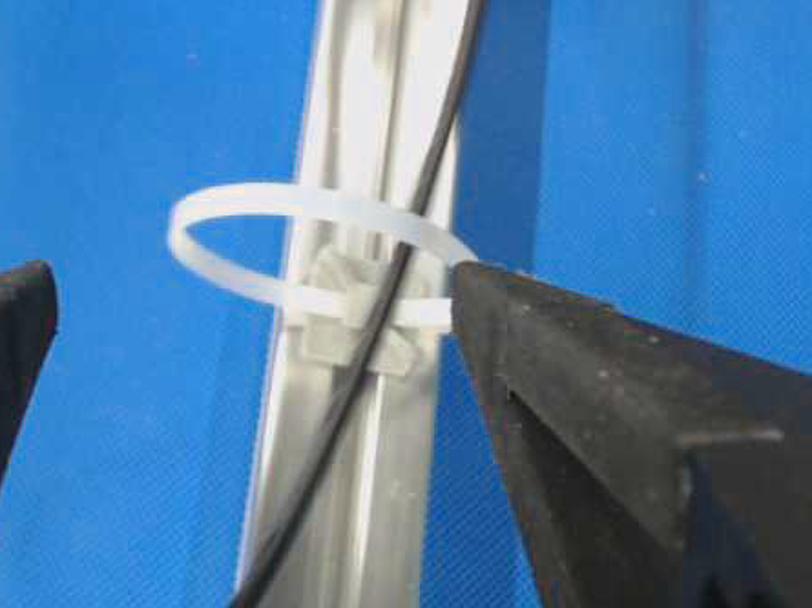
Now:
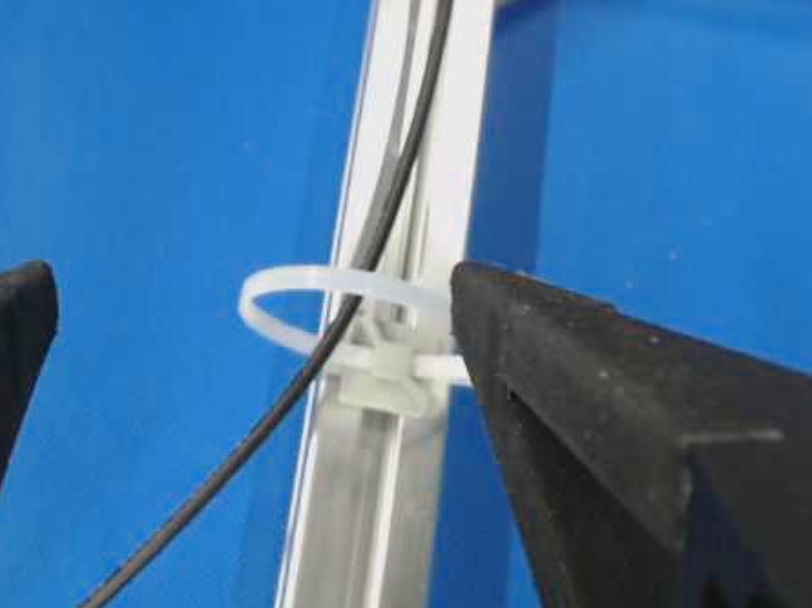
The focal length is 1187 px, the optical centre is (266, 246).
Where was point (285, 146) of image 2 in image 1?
[237, 55]
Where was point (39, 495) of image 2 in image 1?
out of view
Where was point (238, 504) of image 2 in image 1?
[185, 485]
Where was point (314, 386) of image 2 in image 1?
[274, 335]
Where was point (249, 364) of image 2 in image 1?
[196, 315]
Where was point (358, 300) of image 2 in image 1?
[326, 228]
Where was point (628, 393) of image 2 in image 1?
on the gripper
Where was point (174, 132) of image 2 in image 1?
[103, 39]
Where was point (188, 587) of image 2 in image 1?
[125, 587]
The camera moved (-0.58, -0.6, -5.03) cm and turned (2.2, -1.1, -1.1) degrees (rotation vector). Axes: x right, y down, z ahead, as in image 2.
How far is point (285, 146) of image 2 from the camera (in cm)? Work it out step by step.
Match in image 1: (237, 55)
Lens distortion: small
Corrected for the turn = (237, 55) rotated by (-2.2, 1.1, 1.1) degrees = (263, 101)
Shift in y = 101 - 146 = -45 px
Pixels from centre = 101 - 246 = -145 px
Depth = (focal length × move down - pixels from centre × move ahead) / shift = (1187 × (-0.6) - (-145) × (-5.03)) / (-45) = (-712.2 - 729.35) / (-45) = -1441.55 / (-45) = 32.0 cm
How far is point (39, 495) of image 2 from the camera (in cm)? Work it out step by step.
Match in image 1: out of view, so can't triangulate
Depth by eye ≈ 27.3 cm
